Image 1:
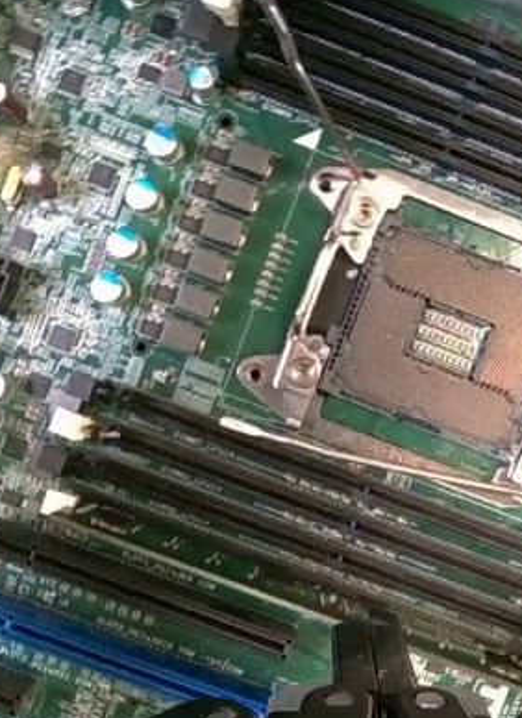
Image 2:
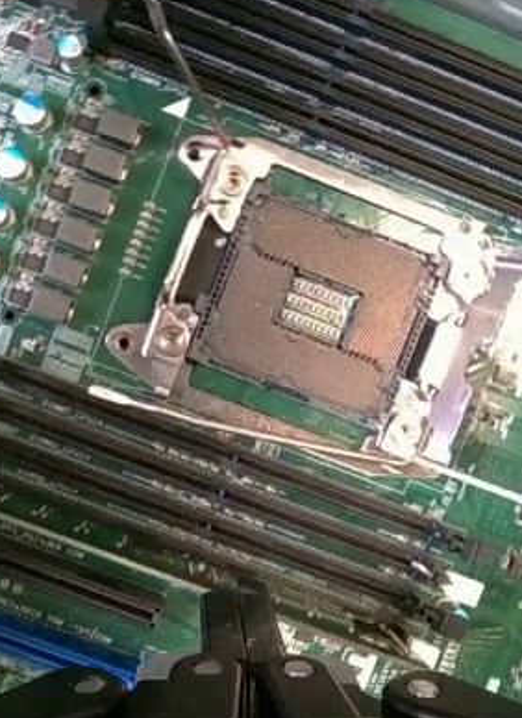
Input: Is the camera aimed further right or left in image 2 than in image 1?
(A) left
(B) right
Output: B
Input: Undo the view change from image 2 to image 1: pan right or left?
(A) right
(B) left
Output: A
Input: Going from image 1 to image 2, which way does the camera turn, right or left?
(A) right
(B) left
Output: A
